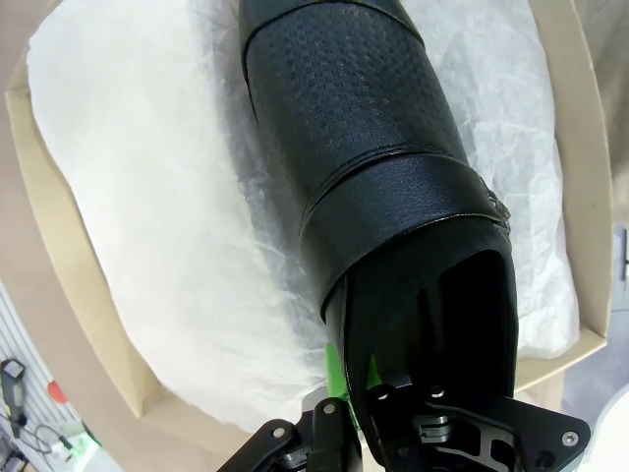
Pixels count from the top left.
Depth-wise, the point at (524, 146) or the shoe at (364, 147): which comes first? the shoe at (364, 147)
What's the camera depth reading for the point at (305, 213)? 0.111 m
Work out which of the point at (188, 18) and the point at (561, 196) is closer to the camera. the point at (188, 18)
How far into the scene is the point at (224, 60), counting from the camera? 0.156 m
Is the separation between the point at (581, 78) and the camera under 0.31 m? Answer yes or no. yes
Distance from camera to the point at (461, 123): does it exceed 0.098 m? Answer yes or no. yes
